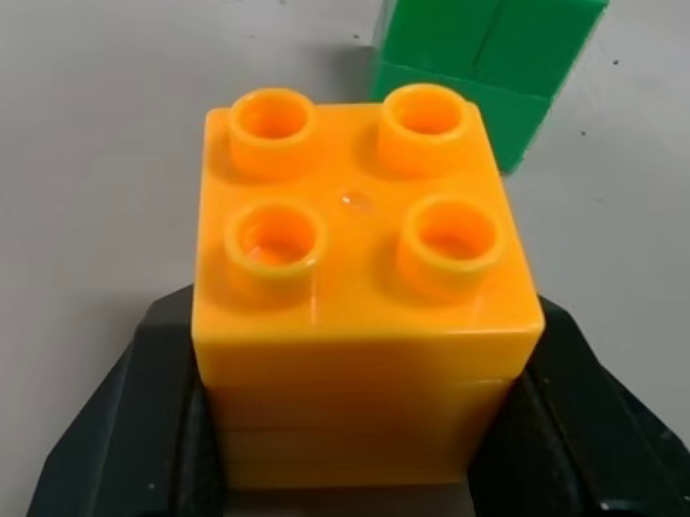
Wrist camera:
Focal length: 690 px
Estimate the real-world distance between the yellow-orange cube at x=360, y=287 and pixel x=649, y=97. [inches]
approximately 5in
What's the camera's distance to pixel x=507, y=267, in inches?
approximately 3in
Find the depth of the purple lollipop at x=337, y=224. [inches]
no purple lollipop in view
